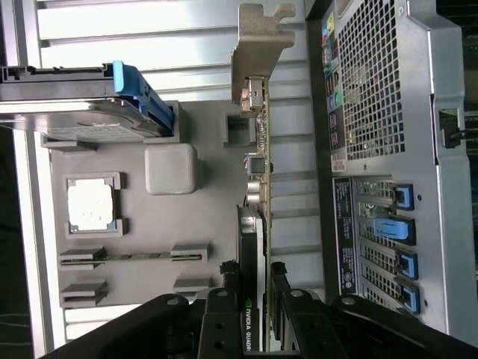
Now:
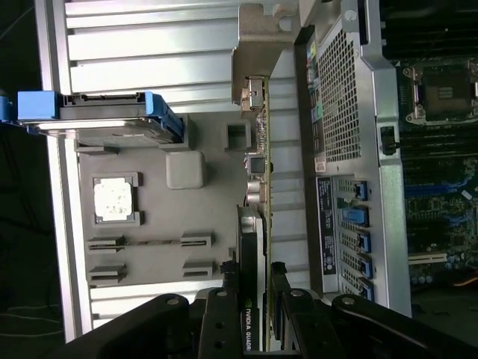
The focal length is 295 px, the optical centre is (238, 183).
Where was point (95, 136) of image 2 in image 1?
[58, 126]
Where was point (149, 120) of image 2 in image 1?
[122, 102]
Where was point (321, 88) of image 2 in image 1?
[341, 70]
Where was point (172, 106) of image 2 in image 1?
[160, 93]
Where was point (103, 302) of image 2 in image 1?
[80, 325]
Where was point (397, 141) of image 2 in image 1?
[462, 129]
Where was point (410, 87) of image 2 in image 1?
hidden
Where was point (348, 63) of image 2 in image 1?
[385, 29]
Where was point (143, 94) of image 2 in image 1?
[111, 65]
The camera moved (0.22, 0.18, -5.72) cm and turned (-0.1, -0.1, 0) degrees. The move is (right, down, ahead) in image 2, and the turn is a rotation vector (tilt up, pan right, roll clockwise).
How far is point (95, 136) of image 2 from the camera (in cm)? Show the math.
Same point in image 1: (58, 126)
Lens distortion: small
Without the rotation = (58, 126) rotated by (0.1, 0.1, 0) degrees = (59, 126)
Shift in x = 59 - 95 = -36 px
Pixels from centre = 59 - 238 = -179 px
Depth = (focal length * move right - pixels from centre * move ahead) / shift = (295 * 0.22 - (-179) * (-5.72)) / (-36) = (64.9 - 1023.88) / (-36) = -958.98 / (-36) = 26.6 cm
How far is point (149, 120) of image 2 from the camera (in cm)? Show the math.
Same point in image 1: (122, 102)
Lens distortion: small
Without the rotation = (122, 102) rotated by (0.1, 0.1, 0) degrees = (123, 102)
Shift in x = 123 - 149 = -26 px
Pixels from centre = 123 - 238 = -115 px
Depth = (focal length * move right - pixels from centre * move ahead) / shift = (295 * 0.22 - (-115) * (-5.72)) / (-26) = (64.9 - 657.8) / (-26) = -592.9 / (-26) = 22.8 cm
